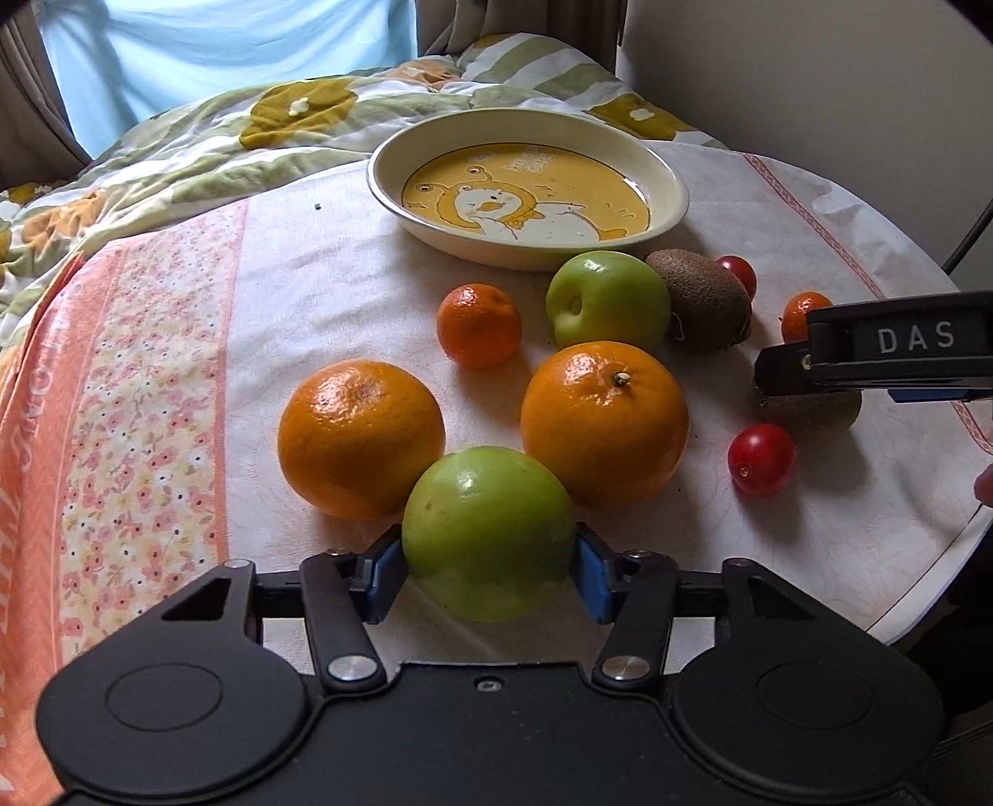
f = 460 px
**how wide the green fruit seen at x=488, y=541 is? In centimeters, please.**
4.7

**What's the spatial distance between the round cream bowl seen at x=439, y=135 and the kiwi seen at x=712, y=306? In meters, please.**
0.237

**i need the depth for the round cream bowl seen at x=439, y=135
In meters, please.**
0.291

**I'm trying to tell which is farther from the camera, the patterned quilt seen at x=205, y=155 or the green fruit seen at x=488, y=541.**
patterned quilt

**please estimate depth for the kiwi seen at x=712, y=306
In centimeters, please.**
18.6

